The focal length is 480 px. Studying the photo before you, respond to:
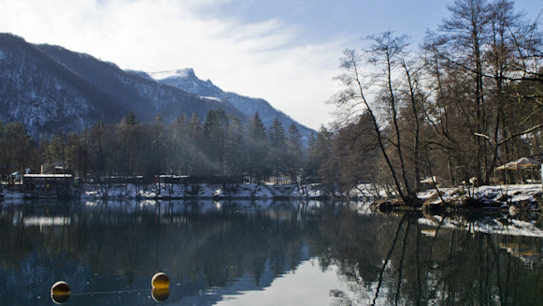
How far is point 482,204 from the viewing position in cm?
3304

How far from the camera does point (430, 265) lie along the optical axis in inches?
498

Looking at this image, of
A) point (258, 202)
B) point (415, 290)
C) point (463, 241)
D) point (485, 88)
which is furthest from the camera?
point (258, 202)

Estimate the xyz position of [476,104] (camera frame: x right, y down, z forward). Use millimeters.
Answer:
(14728, -3490, 34943)

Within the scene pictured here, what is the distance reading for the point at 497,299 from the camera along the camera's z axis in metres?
8.83

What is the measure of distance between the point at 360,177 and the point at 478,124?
3296 cm

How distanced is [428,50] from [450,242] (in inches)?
801

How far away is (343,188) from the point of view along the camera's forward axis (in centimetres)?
7308

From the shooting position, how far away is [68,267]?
556 inches

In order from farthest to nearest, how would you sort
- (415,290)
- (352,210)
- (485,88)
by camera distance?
1. (352,210)
2. (485,88)
3. (415,290)

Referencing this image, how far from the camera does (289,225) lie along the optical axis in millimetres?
28224

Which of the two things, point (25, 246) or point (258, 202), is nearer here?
point (25, 246)

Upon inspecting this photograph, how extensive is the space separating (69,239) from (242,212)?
72.2ft

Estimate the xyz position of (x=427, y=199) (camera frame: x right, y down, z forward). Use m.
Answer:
(12.13, 3.64, 37.58)

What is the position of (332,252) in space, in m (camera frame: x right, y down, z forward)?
(2.06, 3.36, 16.31)

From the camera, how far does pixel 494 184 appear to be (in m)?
38.9

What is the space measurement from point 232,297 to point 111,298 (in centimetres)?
255

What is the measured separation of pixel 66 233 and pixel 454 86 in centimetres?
2784

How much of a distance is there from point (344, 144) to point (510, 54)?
1974 centimetres

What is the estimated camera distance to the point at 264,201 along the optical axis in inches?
2914

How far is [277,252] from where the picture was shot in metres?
16.7

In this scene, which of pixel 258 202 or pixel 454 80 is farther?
pixel 258 202
